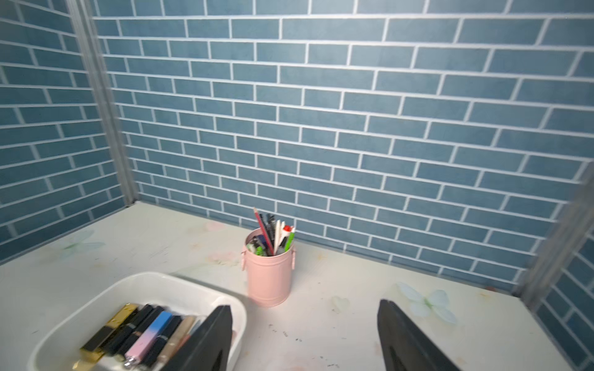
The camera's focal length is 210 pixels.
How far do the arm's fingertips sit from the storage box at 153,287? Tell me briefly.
43.5 cm, roughly.
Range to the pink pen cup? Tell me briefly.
Around 39.1 cm.
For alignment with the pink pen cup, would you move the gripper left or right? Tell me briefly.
Left, judging by the image.
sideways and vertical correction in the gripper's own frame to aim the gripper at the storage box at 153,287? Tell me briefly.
Shift 28.5 cm left and 24.6 cm down.
